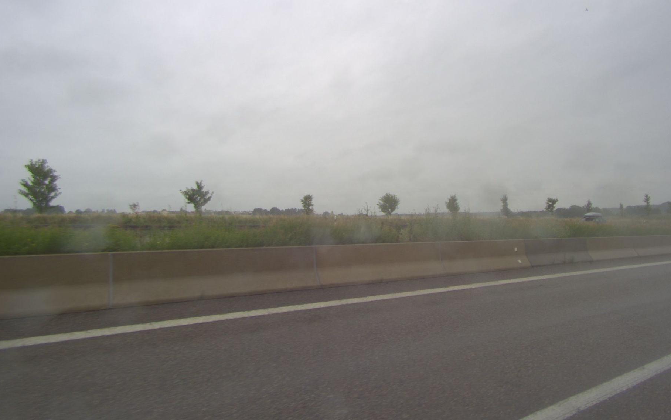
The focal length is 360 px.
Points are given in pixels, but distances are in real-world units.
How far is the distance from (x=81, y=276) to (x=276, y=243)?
3.19 metres

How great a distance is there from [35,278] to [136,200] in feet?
7.37

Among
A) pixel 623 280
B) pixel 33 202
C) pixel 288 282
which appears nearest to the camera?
pixel 288 282

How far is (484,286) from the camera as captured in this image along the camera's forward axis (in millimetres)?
7370

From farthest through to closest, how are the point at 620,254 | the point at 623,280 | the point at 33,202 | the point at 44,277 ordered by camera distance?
1. the point at 33,202
2. the point at 620,254
3. the point at 623,280
4. the point at 44,277

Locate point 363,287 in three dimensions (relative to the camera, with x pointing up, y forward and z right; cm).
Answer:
(-152, 743, 58)

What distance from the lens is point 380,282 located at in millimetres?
7896

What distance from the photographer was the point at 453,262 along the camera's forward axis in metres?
9.27

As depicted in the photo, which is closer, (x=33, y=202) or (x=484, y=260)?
(x=484, y=260)

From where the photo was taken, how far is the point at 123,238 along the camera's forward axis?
6.10 meters

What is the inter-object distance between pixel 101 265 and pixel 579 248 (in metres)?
13.8

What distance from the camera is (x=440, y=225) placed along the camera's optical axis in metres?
10.5

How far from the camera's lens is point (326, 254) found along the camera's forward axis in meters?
7.53

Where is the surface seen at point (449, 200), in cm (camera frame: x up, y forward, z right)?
(110, 4531, 1423)

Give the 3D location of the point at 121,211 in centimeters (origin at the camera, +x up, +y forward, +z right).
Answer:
(-6, 2486, -1456)

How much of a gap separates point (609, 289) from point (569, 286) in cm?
69

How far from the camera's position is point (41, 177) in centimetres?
2551

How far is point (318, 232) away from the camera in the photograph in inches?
305

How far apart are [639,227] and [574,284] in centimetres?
1153

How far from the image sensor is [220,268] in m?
6.42

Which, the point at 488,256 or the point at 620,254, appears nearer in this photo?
the point at 488,256

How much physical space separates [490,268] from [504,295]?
129 inches

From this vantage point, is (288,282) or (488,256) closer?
(288,282)
